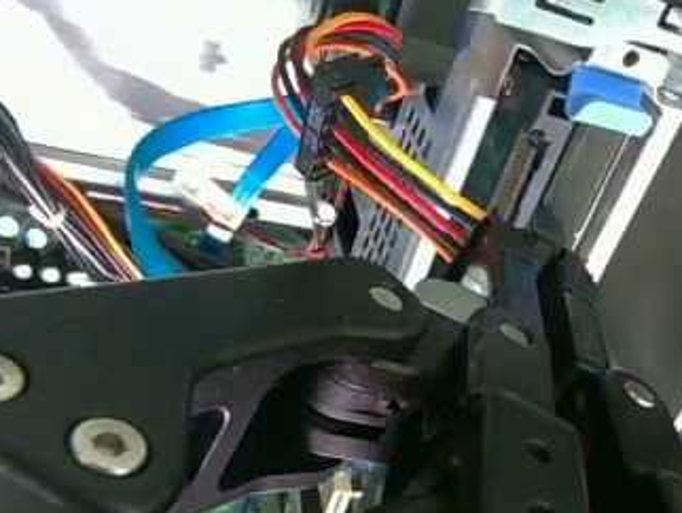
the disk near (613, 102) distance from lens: 162 millimeters
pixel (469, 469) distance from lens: 87 millimeters
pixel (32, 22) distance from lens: 306 millimeters
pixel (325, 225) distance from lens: 269 millimeters
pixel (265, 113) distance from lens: 207 millimeters
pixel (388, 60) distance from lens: 167 millimeters
